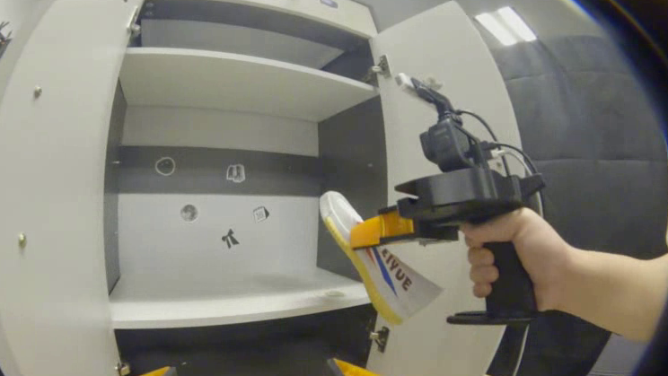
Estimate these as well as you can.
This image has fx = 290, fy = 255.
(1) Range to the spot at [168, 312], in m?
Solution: 0.317 meters
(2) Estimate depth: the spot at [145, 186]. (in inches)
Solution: 20.2 inches
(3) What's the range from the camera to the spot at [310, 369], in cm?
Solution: 49.7 centimeters
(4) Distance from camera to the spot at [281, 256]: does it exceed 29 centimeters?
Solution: Yes
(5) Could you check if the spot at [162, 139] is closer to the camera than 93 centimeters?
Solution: Yes
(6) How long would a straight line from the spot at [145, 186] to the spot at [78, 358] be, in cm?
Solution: 46.5 centimeters
